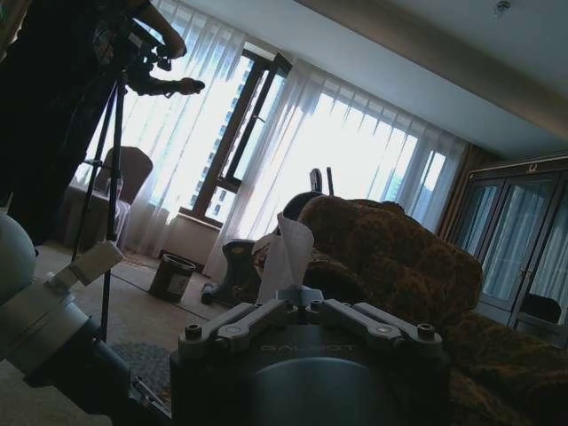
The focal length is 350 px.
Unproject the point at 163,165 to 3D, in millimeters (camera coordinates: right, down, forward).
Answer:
(-1136, -489, 3411)

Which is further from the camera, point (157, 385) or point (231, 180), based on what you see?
point (231, 180)

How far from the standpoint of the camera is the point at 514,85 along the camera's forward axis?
2813mm

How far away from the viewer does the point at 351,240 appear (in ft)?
5.170

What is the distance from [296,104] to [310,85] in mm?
246

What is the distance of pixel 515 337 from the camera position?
1.336 metres

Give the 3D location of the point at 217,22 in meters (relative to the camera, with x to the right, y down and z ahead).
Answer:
(-0.618, -1.940, 3.471)

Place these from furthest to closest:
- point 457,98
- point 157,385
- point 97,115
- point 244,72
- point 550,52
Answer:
point 244,72 → point 457,98 → point 550,52 → point 97,115 → point 157,385

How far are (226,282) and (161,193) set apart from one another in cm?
129.9

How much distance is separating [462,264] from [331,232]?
2.335 feet

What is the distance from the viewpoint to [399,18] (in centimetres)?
262.7

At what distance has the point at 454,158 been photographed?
3.827 metres

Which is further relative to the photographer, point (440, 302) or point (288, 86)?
point (288, 86)

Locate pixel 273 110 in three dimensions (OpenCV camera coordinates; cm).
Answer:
(-5.6, -106.4, 352.5)

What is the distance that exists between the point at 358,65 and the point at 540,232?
2.020 m

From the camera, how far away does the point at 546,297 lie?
241.9 cm

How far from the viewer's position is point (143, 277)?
254.2 cm

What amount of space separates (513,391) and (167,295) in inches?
72.33

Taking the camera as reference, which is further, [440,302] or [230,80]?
[230,80]

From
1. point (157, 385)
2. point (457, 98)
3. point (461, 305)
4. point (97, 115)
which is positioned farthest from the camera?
point (457, 98)

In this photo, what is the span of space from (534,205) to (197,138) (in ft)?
9.998

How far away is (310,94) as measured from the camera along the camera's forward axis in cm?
358.0

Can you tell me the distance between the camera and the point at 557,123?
113.62 inches
